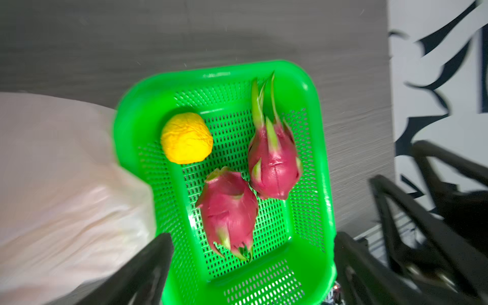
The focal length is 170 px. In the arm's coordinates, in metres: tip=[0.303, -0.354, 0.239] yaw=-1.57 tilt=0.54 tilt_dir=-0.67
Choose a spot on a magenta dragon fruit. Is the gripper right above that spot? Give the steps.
Magenta dragon fruit: at (227, 200)
Spot straight below the gripper: (208, 178)
Gap right in the picture: about 0.022 m
Gap up in the picture: about -0.025 m
Picture right, in the arm's axes = (cos(yaw), sin(yaw)) = (cos(-1.57), sin(-1.57)) = (0.001, -1.000)
Picture up, in the arm's axes = (-sin(yaw), cos(yaw)) = (1.000, 0.001)
Move = gap right * picture right + gap up * picture up = 0.022 * (0.001, -1.000) + (-0.025) * (1.000, 0.001) = (-0.025, -0.022) m
New position = tip + move = (0.303, -0.354) + (-0.025, -0.022) = (0.278, -0.376) m
Distance to move = sqrt((-0.025)^2 + (-0.022)^2) = 0.033 m
Lined up (within 0.02 m)? 0.033 >= 0.02, so no
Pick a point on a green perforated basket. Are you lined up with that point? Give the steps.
Green perforated basket: at (288, 274)
Spot straight below the gripper: (208, 178)
Gap right in the picture: about 0.150 m
Gap up in the picture: about -0.192 m
Picture right, in the arm's axes = (cos(yaw), sin(yaw)) = (cos(-1.57), sin(-1.57)) = (0.001, -1.000)
Picture up, in the arm's axes = (-sin(yaw), cos(yaw)) = (1.000, 0.001)
Move = gap right * picture right + gap up * picture up = 0.150 * (0.001, -1.000) + (-0.192) * (1.000, 0.001) = (-0.192, -0.150) m
New position = tip + move = (0.303, -0.354) + (-0.192, -0.150) = (0.111, -0.504) m
Distance to move = sqrt((-0.192)^2 + (-0.150)^2) = 0.244 m
Lined up (within 0.02 m)? 0.244 >= 0.02, so no
